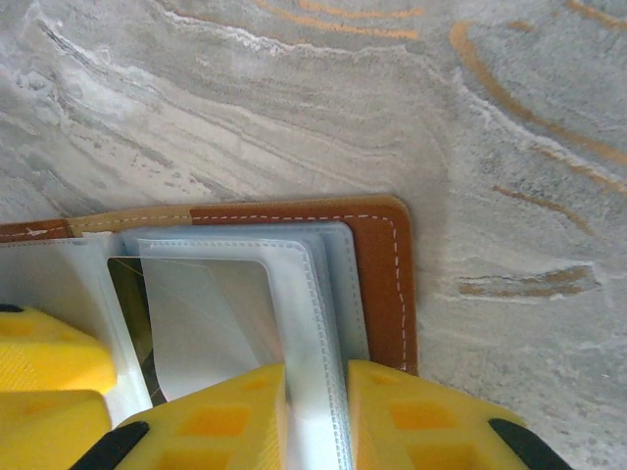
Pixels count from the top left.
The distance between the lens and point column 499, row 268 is 3.0 inches.
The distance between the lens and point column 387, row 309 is 3.4 inches.
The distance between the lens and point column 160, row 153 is 4.1 inches.
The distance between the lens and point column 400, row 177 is 3.1 inches.
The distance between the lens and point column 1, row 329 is 4.4 inches.
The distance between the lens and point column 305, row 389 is 3.5 inches.
